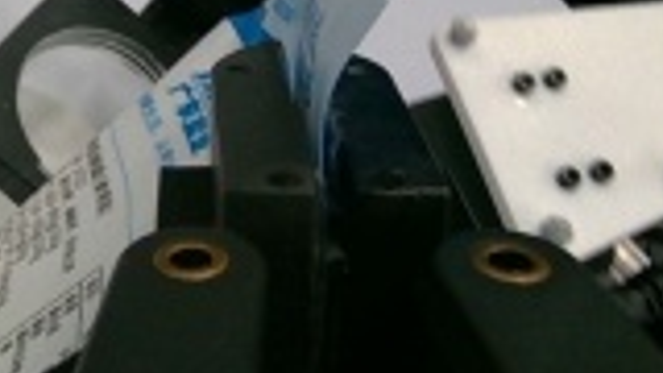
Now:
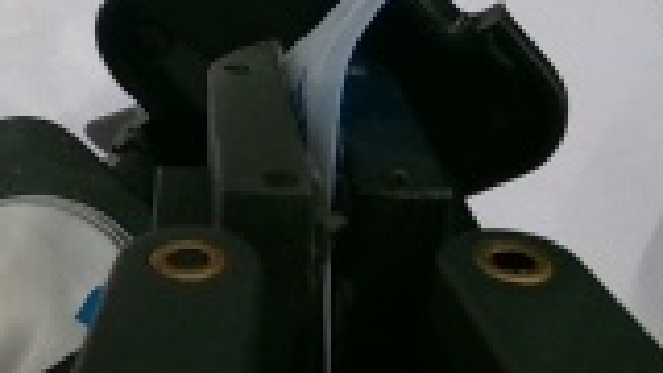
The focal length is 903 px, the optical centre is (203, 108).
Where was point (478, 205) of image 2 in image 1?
hidden
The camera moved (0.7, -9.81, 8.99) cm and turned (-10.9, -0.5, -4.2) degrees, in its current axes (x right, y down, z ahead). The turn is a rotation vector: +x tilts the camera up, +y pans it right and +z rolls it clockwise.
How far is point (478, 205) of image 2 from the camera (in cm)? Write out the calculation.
In image 1: hidden, so can't triangulate
Depth by eye: about 36.1 cm
